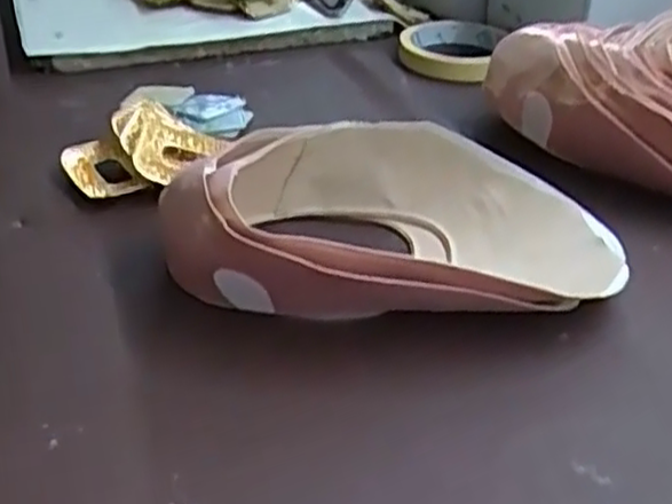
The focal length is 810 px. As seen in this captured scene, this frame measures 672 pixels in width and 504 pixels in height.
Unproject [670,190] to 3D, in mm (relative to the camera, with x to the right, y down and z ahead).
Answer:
(187, -34, 452)

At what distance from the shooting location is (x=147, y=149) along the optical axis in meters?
0.463

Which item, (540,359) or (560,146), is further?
(560,146)

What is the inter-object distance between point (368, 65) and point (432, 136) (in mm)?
247

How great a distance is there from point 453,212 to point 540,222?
0.152 ft

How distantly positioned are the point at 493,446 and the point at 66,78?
45.5cm

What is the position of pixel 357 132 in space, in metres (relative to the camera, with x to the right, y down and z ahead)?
(0.011, -0.060, 0.411)

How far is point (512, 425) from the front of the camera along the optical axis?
32.5 cm

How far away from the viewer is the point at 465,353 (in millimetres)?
351

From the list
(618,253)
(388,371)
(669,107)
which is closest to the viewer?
(388,371)

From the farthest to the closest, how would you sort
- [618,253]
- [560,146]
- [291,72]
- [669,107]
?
[291,72] > [560,146] > [669,107] > [618,253]

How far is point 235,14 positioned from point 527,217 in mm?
356

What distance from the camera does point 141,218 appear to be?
0.436 meters

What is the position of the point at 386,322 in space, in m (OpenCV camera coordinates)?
(0.023, 0.032, 0.368)

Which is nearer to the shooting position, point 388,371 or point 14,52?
point 388,371

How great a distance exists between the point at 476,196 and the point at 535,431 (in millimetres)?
150

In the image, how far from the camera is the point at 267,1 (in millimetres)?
666

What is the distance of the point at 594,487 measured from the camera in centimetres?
29.9

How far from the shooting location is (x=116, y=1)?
750 mm

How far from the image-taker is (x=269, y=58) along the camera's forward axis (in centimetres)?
64.3

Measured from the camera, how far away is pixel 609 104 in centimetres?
45.1

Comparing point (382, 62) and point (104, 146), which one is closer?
point (104, 146)
